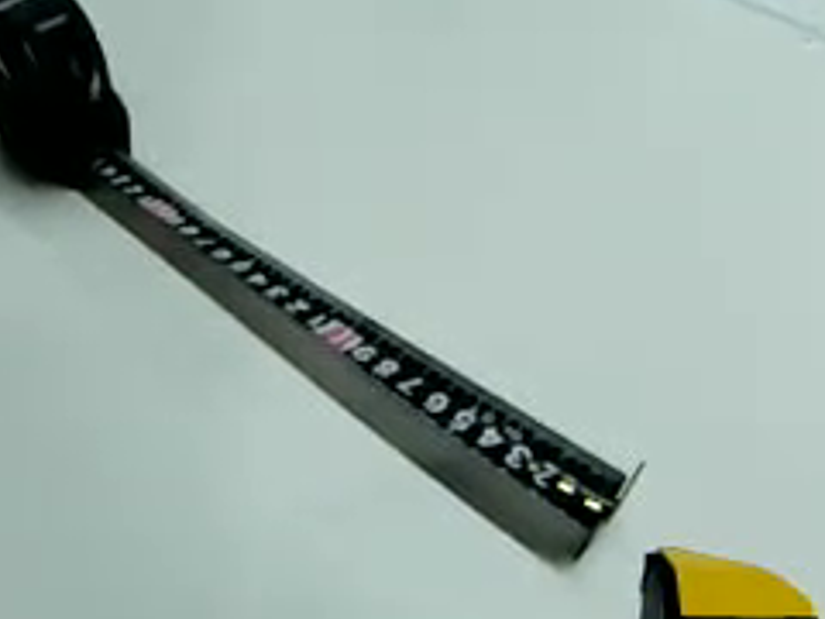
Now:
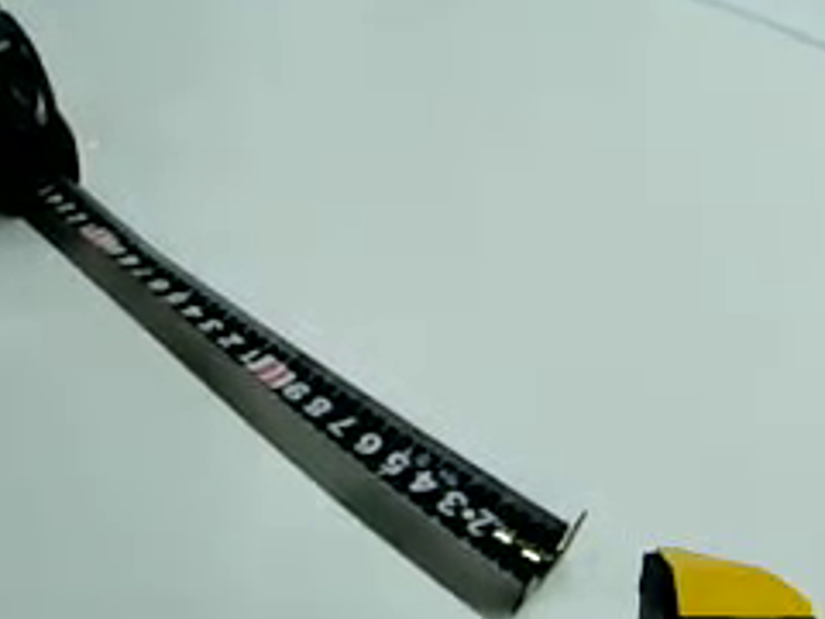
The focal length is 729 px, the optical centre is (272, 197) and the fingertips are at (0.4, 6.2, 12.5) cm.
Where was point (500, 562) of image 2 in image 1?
[566, 510]
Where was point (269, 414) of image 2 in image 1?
[336, 375]
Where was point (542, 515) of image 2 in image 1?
[601, 467]
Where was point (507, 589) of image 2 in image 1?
[571, 536]
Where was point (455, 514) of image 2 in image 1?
[521, 466]
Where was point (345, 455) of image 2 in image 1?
[415, 413]
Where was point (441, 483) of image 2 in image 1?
[506, 438]
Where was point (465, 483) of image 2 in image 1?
[529, 438]
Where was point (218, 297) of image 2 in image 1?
[281, 266]
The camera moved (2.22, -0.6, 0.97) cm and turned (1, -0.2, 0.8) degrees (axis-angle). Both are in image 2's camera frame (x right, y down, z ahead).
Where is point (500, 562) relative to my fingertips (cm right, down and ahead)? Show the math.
In image 1: (566, 510)
Lens distortion: too large to triangulate
Estimated depth ≈ 15.6 cm
Right of the camera ≈ 5.6 cm
Down from the camera ≈ 8.9 cm
From the fingertips = (right, down, depth) - fingertips = (5.6, 8.9, 15.6) - (0.4, 6.2, 12.5) = (5.2, 2.7, 3.1) cm
Between the fingers? no
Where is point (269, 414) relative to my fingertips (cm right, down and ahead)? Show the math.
In image 1: (336, 375)
Lens distortion: small
Corrected for the turn = (336, 375) rotated by (-1, 0.2, -0.8) degrees = (341, 388)
Disparity in x = 341 - 269 = 72 px
Pixels from centre = 341 - 272 = 69 px
Depth = (focal length * move right - pixels from centre * move ahead) / disparity = (729 * 2.22 - 69 * 0.97) / 72 = (1618.38 - 66.93) / 72 = 1551.45 / 72 = 21.5 cm
Right of the camera ≈ -0.1 cm
Down from the camera ≈ 6.6 cm
From the fingertips = (right, down, depth) - fingertips = (-0.1, 6.6, 21.5) - (0.4, 6.2, 12.5) = (-0.5, 0.4, 9.0) cm
Between the fingers? no
